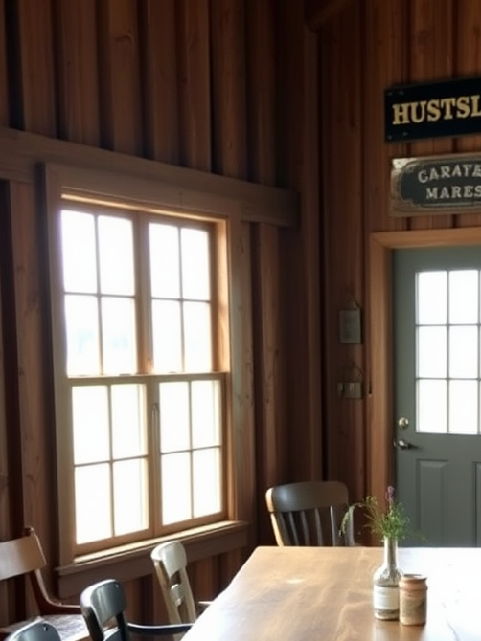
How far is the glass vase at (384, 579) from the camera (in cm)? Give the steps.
Edges: (387, 537), (385, 621)
Physical span ~ 24.0 cm
Span in the image = sqrt((387 - 385)**2 + (621 - 537)**2) = 84 px
Focal length ~ 1030 px
Depth = focal length * physical span / span in the image = 1030 * 24.0 / 84 = 294.3 cm
